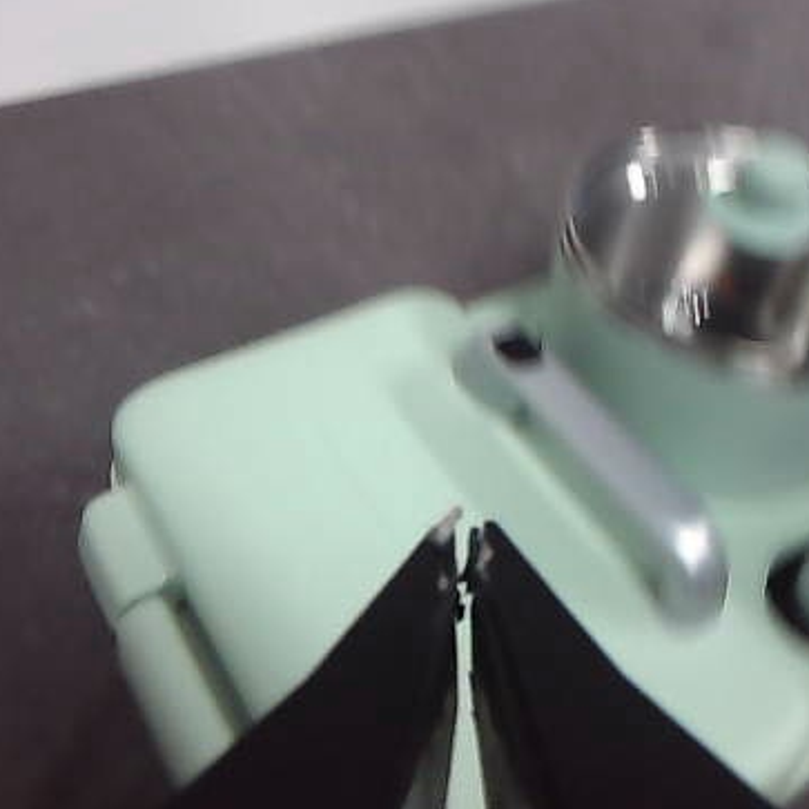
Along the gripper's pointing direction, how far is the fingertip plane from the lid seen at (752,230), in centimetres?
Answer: 30.1
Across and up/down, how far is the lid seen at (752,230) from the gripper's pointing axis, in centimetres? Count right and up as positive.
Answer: +11.8, -4.3
